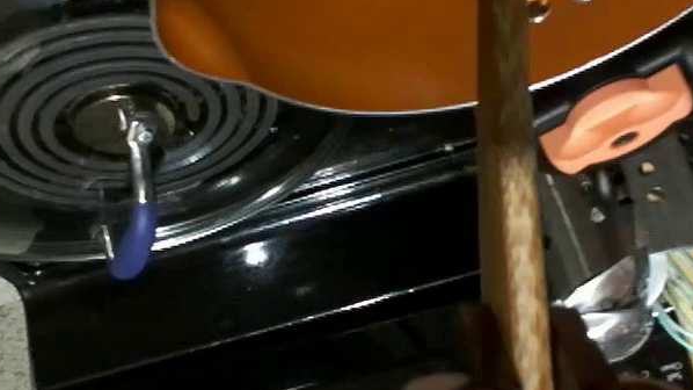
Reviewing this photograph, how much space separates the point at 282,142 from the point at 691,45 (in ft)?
0.988

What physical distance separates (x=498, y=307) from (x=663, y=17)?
216mm

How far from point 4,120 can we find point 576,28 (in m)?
0.313

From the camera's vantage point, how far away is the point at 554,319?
0.159 meters

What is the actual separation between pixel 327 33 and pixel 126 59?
0.166 meters

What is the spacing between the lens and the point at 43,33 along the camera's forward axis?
1.415 feet

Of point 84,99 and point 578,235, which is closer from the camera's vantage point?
point 578,235

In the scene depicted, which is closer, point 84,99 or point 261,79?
point 261,79

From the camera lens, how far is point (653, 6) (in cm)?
33.6

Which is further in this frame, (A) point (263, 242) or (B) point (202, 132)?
(A) point (263, 242)

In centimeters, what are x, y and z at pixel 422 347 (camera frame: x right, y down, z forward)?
(5.6, 11.2, 61.6)

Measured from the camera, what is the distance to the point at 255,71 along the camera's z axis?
0.308m

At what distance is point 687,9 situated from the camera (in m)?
0.327

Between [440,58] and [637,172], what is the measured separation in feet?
0.484

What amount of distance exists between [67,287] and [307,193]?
20.6 cm

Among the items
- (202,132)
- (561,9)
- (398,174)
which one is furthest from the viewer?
(398,174)

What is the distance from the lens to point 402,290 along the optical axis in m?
0.640

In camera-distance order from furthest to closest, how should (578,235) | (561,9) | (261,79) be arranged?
(578,235)
(561,9)
(261,79)

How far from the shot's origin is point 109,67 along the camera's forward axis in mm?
464

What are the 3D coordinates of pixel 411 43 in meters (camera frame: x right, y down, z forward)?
(0.027, -0.061, 0.353)

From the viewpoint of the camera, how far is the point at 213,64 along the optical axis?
29.2 centimetres

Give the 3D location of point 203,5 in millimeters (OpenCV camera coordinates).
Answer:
(-47, -62, 288)

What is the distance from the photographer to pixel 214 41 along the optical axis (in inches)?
11.48
